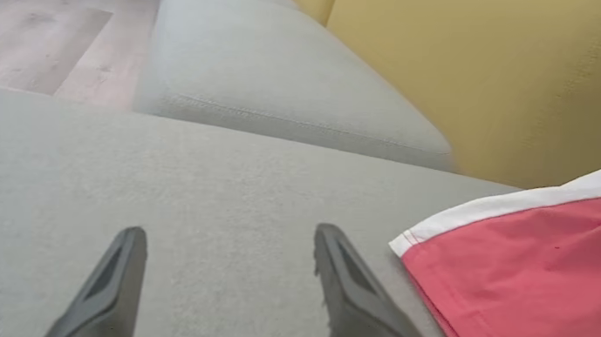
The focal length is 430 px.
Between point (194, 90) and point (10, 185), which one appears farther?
point (194, 90)

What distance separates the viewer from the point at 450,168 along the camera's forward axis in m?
0.81

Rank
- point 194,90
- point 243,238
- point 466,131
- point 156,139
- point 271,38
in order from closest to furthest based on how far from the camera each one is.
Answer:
point 243,238, point 156,139, point 194,90, point 466,131, point 271,38

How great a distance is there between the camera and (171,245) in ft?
0.86

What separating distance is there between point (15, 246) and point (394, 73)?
104.4cm

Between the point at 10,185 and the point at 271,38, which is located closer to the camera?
the point at 10,185

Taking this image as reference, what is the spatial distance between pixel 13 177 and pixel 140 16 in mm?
2343

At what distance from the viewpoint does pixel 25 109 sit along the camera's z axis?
1.208 feet

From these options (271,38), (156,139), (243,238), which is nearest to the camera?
(243,238)

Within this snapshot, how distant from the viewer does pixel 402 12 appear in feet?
3.89

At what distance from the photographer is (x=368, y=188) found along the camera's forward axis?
430mm

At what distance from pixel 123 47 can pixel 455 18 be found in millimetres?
1372

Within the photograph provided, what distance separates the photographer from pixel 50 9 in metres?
1.95

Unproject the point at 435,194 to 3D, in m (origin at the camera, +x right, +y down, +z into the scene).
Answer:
(0.139, 0.028, 0.473)

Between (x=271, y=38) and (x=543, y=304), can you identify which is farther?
(x=271, y=38)

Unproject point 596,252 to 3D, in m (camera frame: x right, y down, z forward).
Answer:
(0.180, 0.053, 0.286)

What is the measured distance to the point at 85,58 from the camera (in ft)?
5.01

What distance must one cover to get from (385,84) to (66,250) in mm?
874

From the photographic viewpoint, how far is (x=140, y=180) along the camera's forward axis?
316 millimetres

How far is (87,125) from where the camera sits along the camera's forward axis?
0.38 metres

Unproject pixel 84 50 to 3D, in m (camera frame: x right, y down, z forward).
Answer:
(-0.846, -0.473, 1.599)

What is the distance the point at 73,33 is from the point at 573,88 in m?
1.78

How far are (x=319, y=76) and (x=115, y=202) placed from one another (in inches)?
23.10
